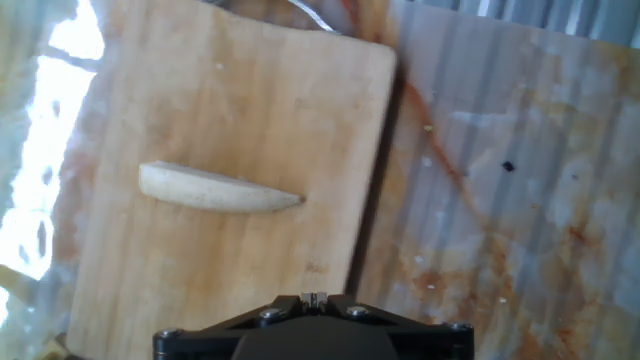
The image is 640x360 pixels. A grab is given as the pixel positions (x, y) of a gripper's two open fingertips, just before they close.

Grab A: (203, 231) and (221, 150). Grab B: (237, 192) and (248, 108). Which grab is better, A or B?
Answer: A

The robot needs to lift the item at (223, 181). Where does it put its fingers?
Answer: [[216, 222], [228, 164]]

